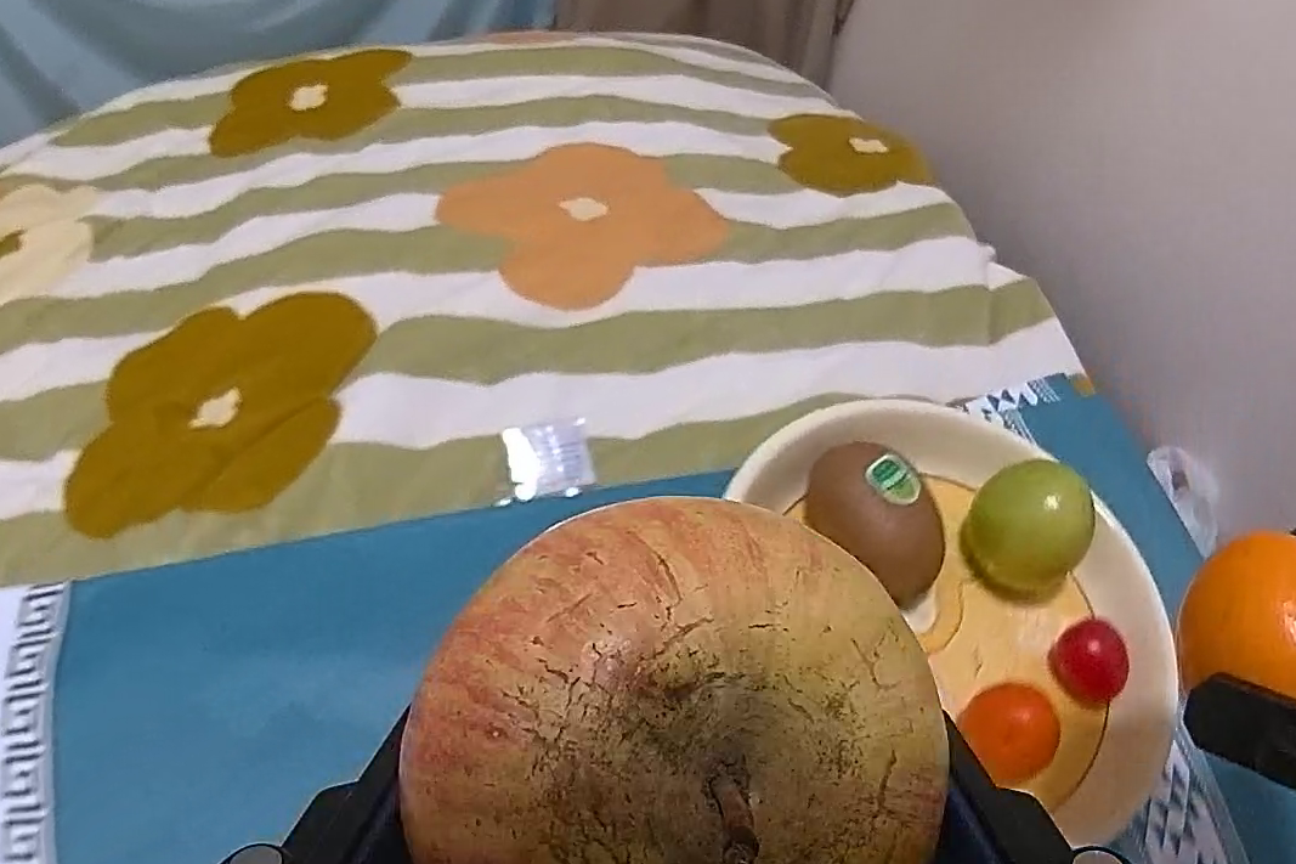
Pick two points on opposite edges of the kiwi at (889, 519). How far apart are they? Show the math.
Real size ≈ 6.1 cm
Endpoints: (818, 458), (940, 564)
Size in the image = √((940 − 818)² + (564 − 458)²) = 162 px
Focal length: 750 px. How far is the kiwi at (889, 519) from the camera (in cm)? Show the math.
Depth = focal length × real size ÷ size in the image = 750 × 6.1 ÷ 162 = 28.2 cm
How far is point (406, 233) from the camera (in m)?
0.654
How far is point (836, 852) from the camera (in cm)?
7.4
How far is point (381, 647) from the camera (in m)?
0.249
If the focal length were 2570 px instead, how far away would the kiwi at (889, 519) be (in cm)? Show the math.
Depth = focal length × real size ÷ size in the image = 2570 × 6.1 ÷ 162 = 96.8 cm
